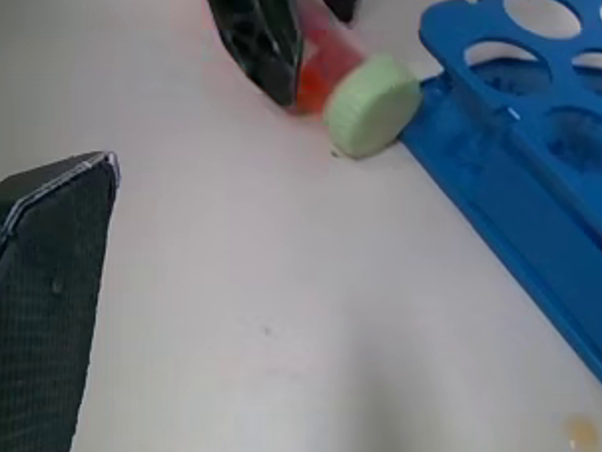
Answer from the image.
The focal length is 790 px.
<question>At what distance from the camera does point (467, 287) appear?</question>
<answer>approximately 0.242m</answer>
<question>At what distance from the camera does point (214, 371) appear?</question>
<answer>approximately 0.213m</answer>
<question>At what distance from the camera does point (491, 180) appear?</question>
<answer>approximately 0.243m</answer>
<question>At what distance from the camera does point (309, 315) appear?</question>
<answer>approximately 0.227m</answer>
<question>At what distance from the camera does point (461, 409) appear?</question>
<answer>approximately 0.218m</answer>
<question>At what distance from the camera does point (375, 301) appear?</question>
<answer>approximately 0.233m</answer>
